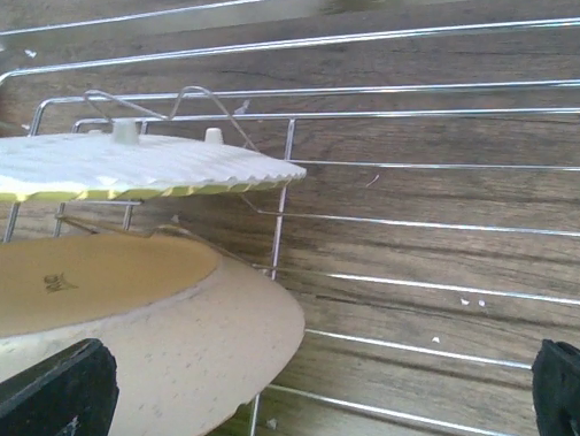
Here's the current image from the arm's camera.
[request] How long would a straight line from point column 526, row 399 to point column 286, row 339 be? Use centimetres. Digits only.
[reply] 13
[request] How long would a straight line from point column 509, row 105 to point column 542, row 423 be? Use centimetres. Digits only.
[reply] 19
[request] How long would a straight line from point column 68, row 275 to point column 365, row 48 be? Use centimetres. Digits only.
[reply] 21
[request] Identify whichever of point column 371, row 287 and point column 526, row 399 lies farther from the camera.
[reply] point column 371, row 287
